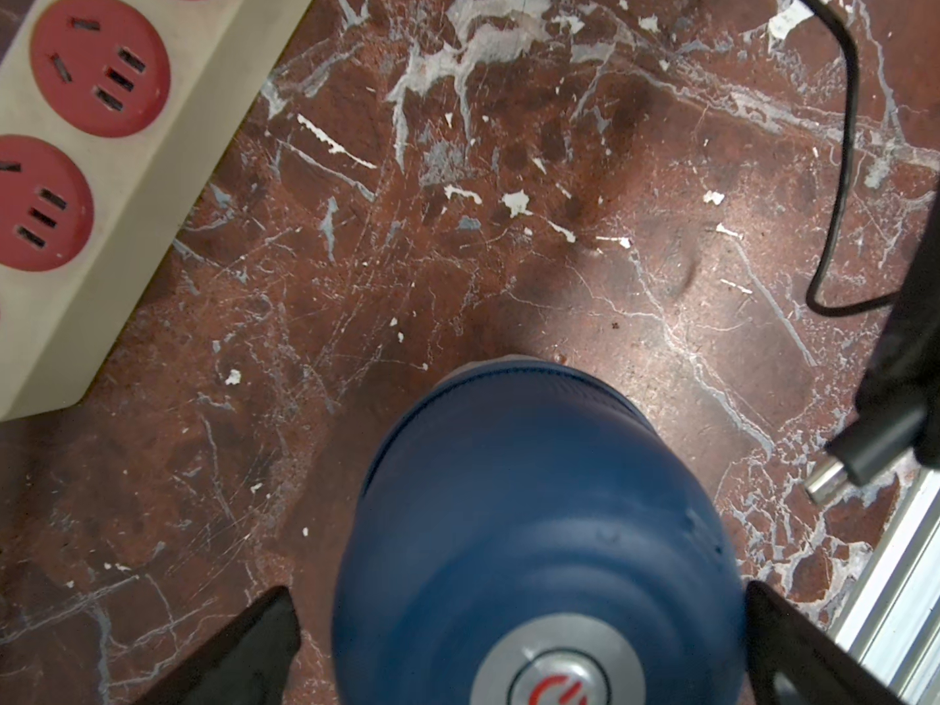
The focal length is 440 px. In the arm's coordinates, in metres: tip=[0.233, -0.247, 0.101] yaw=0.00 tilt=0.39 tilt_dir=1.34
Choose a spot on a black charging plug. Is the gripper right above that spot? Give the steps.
Black charging plug: at (843, 464)
Spot straight below the gripper: (512, 606)
Error right in the image ≈ 0.052 m
Error up in the image ≈ 0.035 m
Image right, in the arm's axes = (cos(yaw), sin(yaw)) = (cos(0.00), sin(0.00)) = (1.000, 0.000)
Image up, in the arm's axes = (-sin(yaw), cos(yaw)) = (0.000, 1.000)
Move = error right × image right + error up × image up = 0.052 × (1.000, 0.000) + 0.035 × (0.000, 1.000) = (0.052, 0.035) m
Target = tip + move = (0.233, -0.247) + (0.052, 0.035) = (0.285, -0.212) m
Distance to move = √(0.052² + 0.035²) = 0.063 m
Lined up (within 0.02 m)? 0.063 ≥ 0.02, so no
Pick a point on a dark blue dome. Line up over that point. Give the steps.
Dark blue dome: at (533, 524)
Spot straight below the gripper: (512, 606)
Error right in the image ≈ 0.001 m
Error up in the image ≈ 0.026 m
Image right, in the arm's axes = (cos(yaw), sin(yaw)) = (cos(0.00), sin(0.00)) = (1.000, 0.000)
Image up, in the arm's axes = (-sin(yaw), cos(yaw)) = (0.000, 1.000)
Move = error right × image right + error up × image up = 0.001 × (1.000, 0.000) + 0.026 × (0.000, 1.000) = (0.001, 0.026) m
Target = tip + move = (0.233, -0.247) + (0.001, 0.026) = (0.234, -0.221) m
Distance to move = √(0.001² + 0.026²) = 0.026 m
Lined up before the move (within 0.02 m)? 0.026 ≥ 0.02, so no
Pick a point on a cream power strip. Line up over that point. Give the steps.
Cream power strip: at (20, 201)
Spot straight below the gripper: (512, 606)
Error right in the image ≈ -0.140 m
Error up in the image ≈ 0.090 m
Image right, in the arm's axes = (cos(yaw), sin(yaw)) = (cos(0.00), sin(0.00)) = (1.000, 0.000)
Image up, in the arm's axes = (-sin(yaw), cos(yaw)) = (0.000, 1.000)
Move = error right × image right + error up × image up = -0.140 × (1.000, 0.000) + 0.090 × (0.000, 1.000) = (-0.140, 0.090) m
Target = tip + move = (0.233, -0.247) + (-0.140, 0.090) = (0.093, -0.157) m
Distance to move = √((-0.140)² + 0.090²) = 0.166 m
Lined up before the move (within 0.02 m)? 0.166 ≥ 0.02, so no
